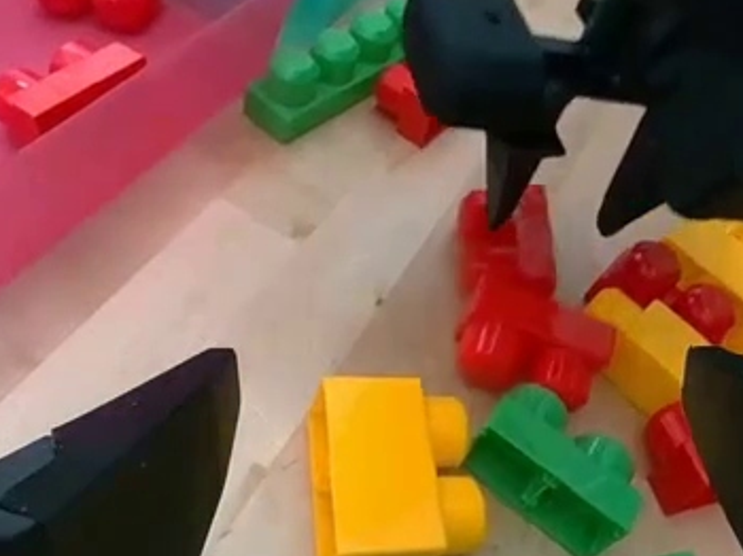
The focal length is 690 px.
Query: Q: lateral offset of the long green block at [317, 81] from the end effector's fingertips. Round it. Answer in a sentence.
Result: With respect to the gripper tips, the lateral displacement of the long green block at [317, 81] is 5 centimeters left.
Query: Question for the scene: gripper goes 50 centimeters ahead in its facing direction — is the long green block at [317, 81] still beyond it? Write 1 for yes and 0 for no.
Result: 0
